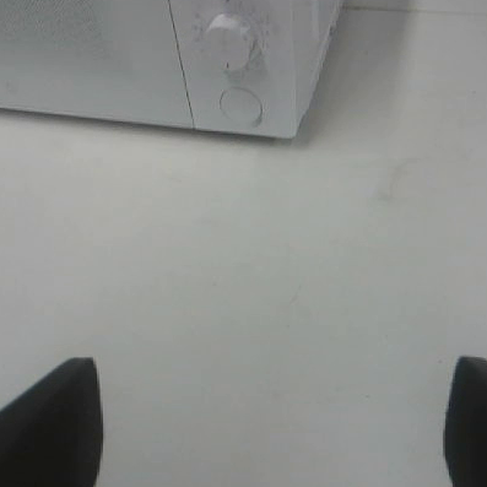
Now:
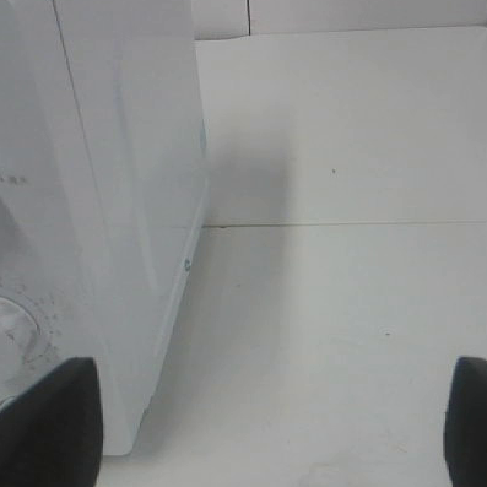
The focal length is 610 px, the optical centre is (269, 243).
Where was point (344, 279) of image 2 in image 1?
[449, 52]
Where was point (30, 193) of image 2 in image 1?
out of view
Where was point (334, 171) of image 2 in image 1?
out of view
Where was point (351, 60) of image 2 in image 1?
out of view
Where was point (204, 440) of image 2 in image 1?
[338, 140]
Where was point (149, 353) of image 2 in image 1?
[307, 80]
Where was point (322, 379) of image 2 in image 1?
[421, 114]
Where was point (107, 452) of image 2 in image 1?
[280, 133]
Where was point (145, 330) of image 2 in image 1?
[308, 62]
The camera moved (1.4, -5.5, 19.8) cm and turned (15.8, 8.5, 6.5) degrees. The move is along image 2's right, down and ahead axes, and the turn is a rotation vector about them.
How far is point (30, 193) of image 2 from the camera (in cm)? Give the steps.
Same point in image 1: out of view, so can't triangulate
Depth by eye ≈ 23.9 cm
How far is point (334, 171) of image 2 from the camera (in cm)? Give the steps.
Same point in image 1: out of view, so can't triangulate
Depth by eye ≈ 62.4 cm
